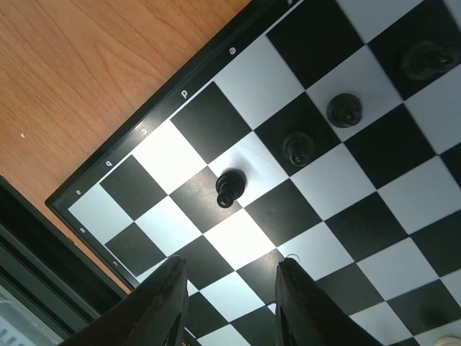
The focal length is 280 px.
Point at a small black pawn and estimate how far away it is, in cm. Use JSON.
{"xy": [231, 183], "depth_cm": 14.6}
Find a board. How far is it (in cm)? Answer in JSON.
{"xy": [367, 216], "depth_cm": 14.9}
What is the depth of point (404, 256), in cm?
15.3
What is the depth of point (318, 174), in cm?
14.6
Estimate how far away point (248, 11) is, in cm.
12.7
